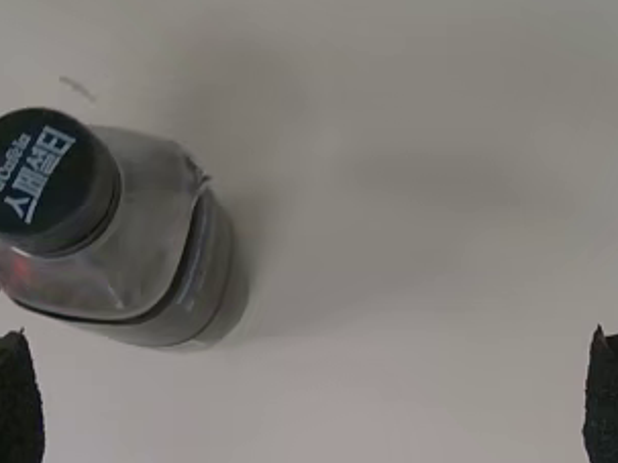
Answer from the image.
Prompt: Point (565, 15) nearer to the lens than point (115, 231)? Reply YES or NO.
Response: NO

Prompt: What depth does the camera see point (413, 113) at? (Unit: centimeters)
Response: 39.6 centimeters

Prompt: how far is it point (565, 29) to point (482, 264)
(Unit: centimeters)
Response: 12.7 centimeters

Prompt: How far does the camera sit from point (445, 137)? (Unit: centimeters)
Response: 39.1 centimeters

